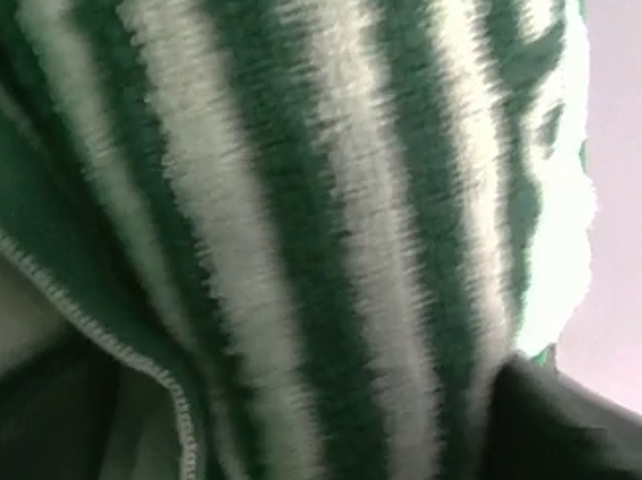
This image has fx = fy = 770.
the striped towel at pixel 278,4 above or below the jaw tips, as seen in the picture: above
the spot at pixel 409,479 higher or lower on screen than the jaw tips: lower
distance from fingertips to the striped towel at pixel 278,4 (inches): 3.1
